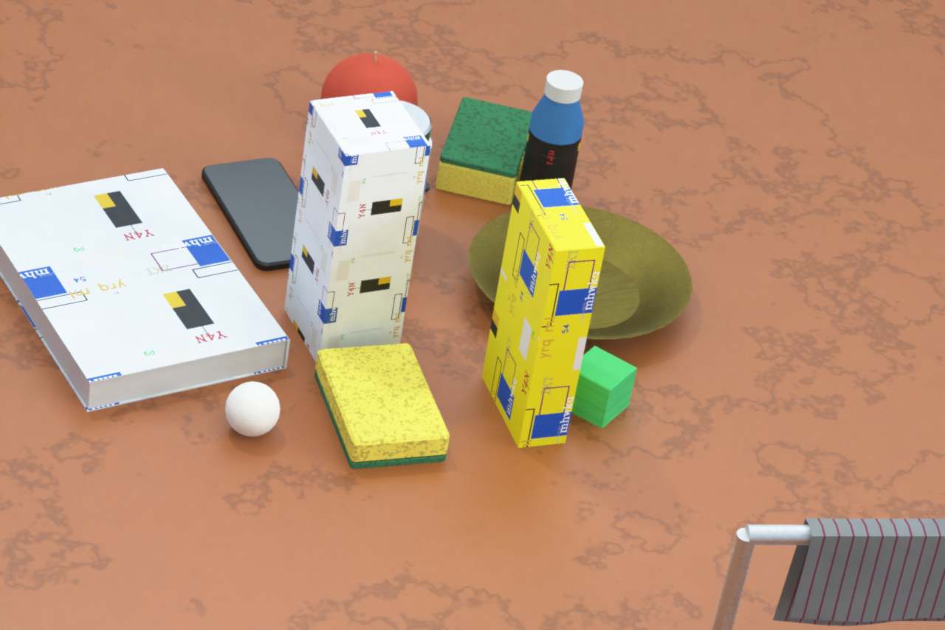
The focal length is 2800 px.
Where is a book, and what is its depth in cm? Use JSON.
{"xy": [133, 291], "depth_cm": 212.8}
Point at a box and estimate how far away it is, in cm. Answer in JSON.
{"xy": [356, 222], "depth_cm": 205.8}
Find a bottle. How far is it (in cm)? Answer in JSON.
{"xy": [555, 130], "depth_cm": 228.5}
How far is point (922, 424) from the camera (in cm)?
217.7
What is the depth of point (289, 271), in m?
2.159
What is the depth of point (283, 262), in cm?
221.9
